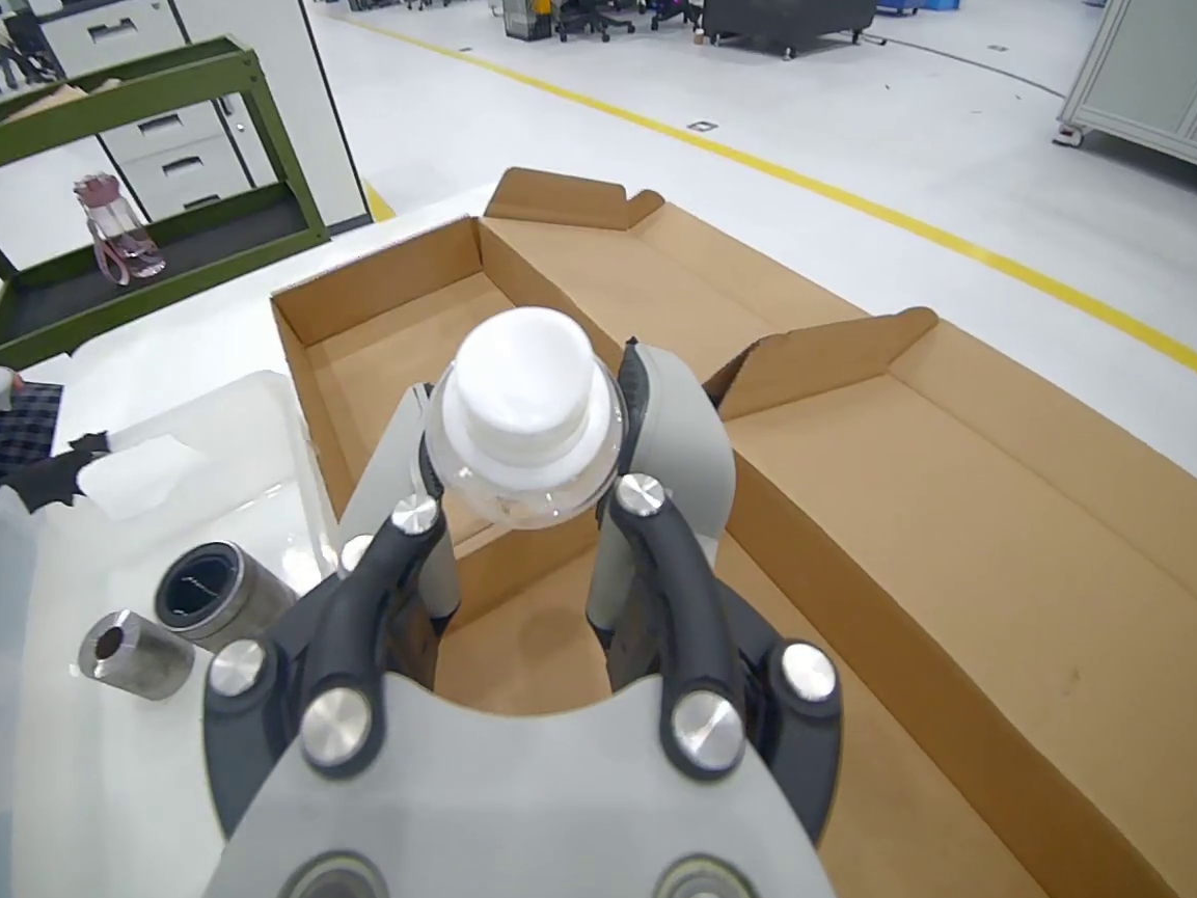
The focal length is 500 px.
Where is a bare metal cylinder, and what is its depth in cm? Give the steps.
Pixel: (126, 652)
Opposite edges: (88, 633), (185, 680)
Apparent size = √((185 − 88)² + (680 − 633)²) = 108 px
Real size ≈ 6.1 cm
Depth = focal length × real size ÷ apparent size = 500 × 6.1 ÷ 108 = 28.2 cm
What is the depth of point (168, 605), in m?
0.259
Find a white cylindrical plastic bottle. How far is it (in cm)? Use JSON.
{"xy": [526, 416], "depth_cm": 8.7}
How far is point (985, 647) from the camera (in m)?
0.200
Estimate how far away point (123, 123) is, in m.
0.740
